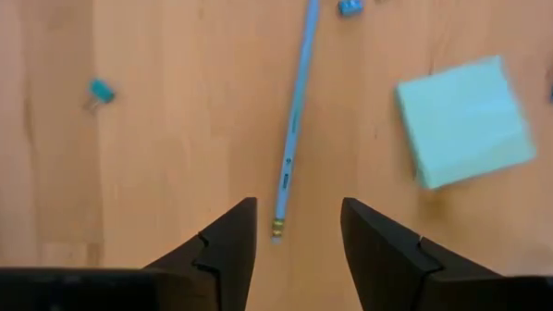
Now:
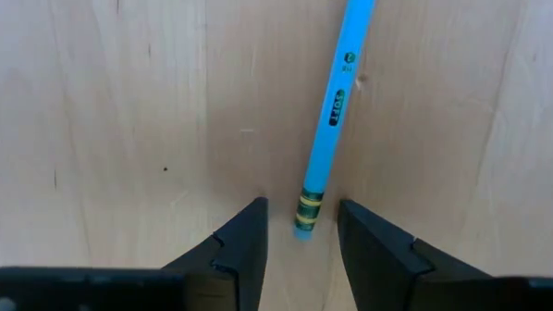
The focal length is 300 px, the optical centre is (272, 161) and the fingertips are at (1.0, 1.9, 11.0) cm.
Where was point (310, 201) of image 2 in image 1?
[278, 222]
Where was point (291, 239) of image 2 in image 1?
[268, 244]
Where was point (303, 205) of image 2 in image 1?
[274, 224]
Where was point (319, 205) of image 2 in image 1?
[282, 224]
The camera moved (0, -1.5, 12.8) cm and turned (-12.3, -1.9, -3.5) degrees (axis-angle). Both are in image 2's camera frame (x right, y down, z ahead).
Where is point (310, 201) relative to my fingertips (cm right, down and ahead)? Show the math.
Same point in image 1: (278, 222)
Lens distortion: small
Corrected for the turn = (278, 222) rotated by (12.3, 1.9, 3.5) degrees = (286, 157)
Disparity in y = 157 - 201 = -44 px
Pixels from centre = 157 - 161 = -4 px
Depth = (focal length * move down - pixels from centre * move ahead) / disparity = (300 * (-1.5) - (-4) * 12.8) / (-44) = (-450 - (-51.2)) / (-44) = -398.8 / (-44) = 9.1 cm
Right of the camera = (x - centre x) * depth / focal length = (310 - 272) * 9.1 / 300 = 1.2 cm
Down from the camera = (y - centre y) * depth / focal length = (201 - 161) * 9.1 / 300 = 1.2 cm
From the fingertips = (right, down, depth) - fingertips = (1.2, 1.2, 9.1) - (1.0, 1.9, 11.0) = (0.2, -0.7, -1.9) cm
Would the fingertips close on that exact spot? maybe
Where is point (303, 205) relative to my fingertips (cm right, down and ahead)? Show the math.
Same point in image 1: (274, 224)
Lens distortion: small
Corrected for the turn = (274, 224) rotated by (12.3, 1.9, 3.5) degrees = (282, 159)
Disparity in y = 159 - 205 = -46 px
Pixels from centre = 159 - 161 = -2 px
Depth = (focal length * move down - pixels from centre * move ahead) / disparity = (300 * (-1.5) - (-2) * 12.8) / (-46) = (-450 - (-25.6)) / (-46) = -424.4 / (-46) = 9.2 cm
Right of the camera = (x - centre x) * depth / focal length = (303 - 272) * 9.2 / 300 = 1.0 cm
Down from the camera = (y - centre y) * depth / focal length = (205 - 161) * 9.2 / 300 = 1.3 cm
From the fingertips = (right, down, depth) - fingertips = (1.0, 1.3, 9.2) - (1.0, 1.9, 11.0) = (0.0, -0.6, -1.8) cm
Would the fingertips close on that exact spot? maybe
